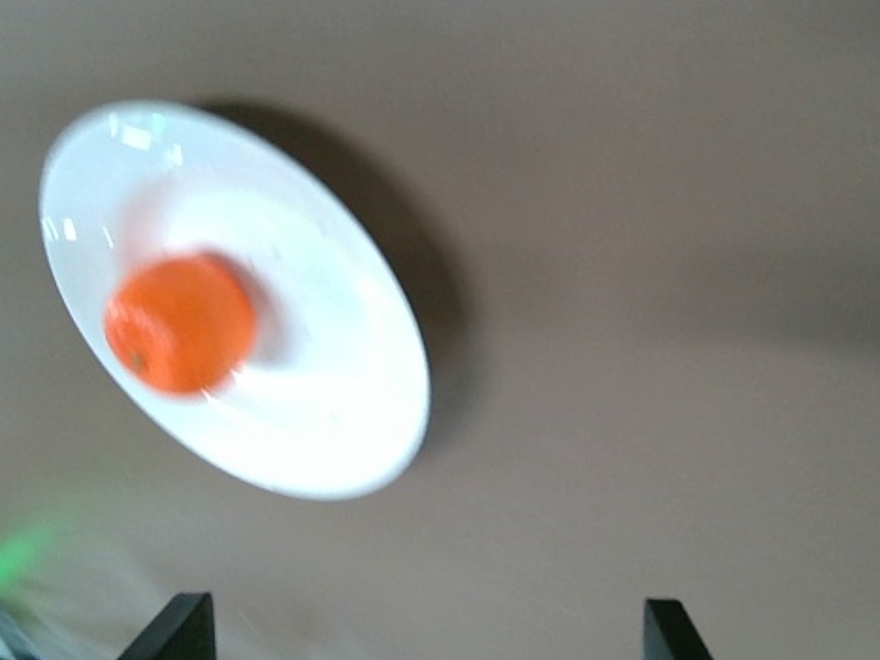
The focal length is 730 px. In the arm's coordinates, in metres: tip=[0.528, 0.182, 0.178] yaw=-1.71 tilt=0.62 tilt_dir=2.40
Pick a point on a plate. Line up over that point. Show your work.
Plate: pixel (326, 396)
Where the gripper would land: (615, 254)
Error right in the picture ≈ -0.153 m
Error up in the picture ≈ -0.114 m
Picture right, in the arm's axes = (cos(yaw), sin(yaw)) = (cos(-1.71), sin(-1.71)) = (-0.139, -0.990)
Picture up, in the arm's axes = (-sin(yaw), cos(yaw)) = (0.990, -0.139)
Move = error right × picture right + error up × picture up = -0.153 × (-0.139, -0.990) + (-0.114) × (0.990, -0.139) = (-0.092, 0.167) m
Goal = tip + move = (0.528, 0.182) + (-0.092, 0.167) = (0.436, 0.349) m
Length of the move = √((-0.092)² + 0.167²) = 0.191 m
Lined up already (within 0.02 m)? 0.191 ≥ 0.02, so no
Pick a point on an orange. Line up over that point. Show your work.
Orange: pixel (183, 323)
Where the gripper would land: (615, 254)
Error right in the picture ≈ -0.204 m
Error up in the picture ≈ -0.054 m
Picture right, in the arm's axes = (cos(yaw), sin(yaw)) = (cos(-1.71), sin(-1.71)) = (-0.139, -0.990)
Picture up, in the arm's axes = (-sin(yaw), cos(yaw)) = (0.990, -0.139)
Move = error right × picture right + error up × picture up = -0.204 × (-0.139, -0.990) + (-0.054) × (0.990, -0.139) = (-0.025, 0.209) m
Goal = tip + move = (0.528, 0.182) + (-0.025, 0.209) = (0.503, 0.391) m
Length of the move = √((-0.025)² + 0.209²) = 0.210 m
Lined up already (within 0.02 m)? 0.210 ≥ 0.02, so no
